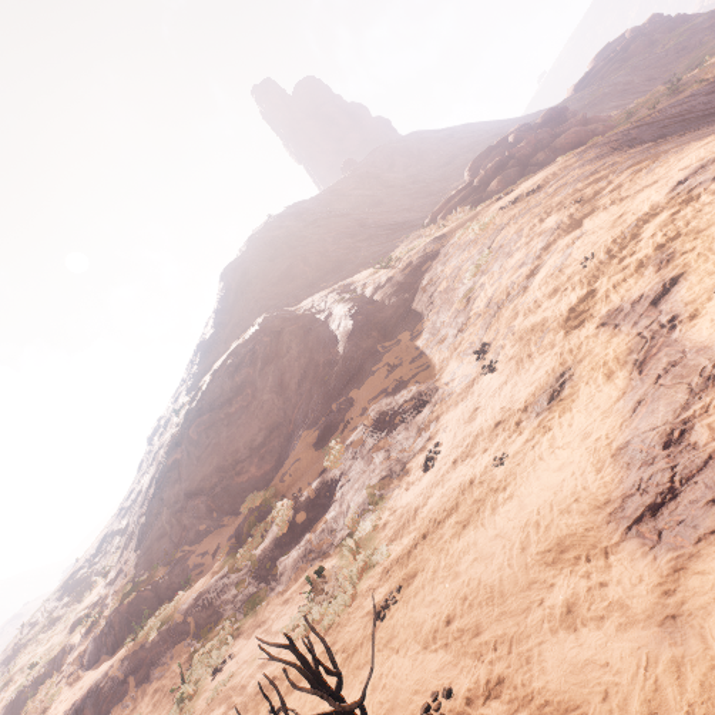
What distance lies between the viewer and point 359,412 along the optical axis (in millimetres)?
15911

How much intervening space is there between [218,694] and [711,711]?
11098 millimetres

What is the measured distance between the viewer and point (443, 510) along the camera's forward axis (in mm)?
9229

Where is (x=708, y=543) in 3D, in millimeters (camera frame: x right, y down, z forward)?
(3048, 1614, 4210)

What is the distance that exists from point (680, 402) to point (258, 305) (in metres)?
32.9

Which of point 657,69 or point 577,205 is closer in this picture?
point 577,205

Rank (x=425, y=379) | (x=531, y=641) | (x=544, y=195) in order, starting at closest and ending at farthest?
(x=531, y=641)
(x=425, y=379)
(x=544, y=195)

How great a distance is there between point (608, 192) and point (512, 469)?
872 centimetres

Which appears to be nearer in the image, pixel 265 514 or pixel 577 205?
pixel 577 205

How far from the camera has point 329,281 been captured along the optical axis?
32880mm

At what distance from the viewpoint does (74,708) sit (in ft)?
55.4

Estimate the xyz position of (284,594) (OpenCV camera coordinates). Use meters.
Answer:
(-2.13, 6.77, 13.14)

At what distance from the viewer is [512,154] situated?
27819 millimetres

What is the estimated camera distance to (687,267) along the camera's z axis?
26.0 feet

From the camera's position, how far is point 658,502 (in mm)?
5007

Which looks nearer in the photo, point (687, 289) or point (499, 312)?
point (687, 289)

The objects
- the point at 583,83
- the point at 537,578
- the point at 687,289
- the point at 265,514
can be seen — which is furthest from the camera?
the point at 583,83

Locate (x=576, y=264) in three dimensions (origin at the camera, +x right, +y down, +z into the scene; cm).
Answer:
(523, -226, 1122)

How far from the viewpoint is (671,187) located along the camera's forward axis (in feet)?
33.6

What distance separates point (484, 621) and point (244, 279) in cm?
3901

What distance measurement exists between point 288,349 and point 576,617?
2087 centimetres

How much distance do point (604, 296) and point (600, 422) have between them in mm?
3519

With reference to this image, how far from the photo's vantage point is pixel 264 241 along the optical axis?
144 feet
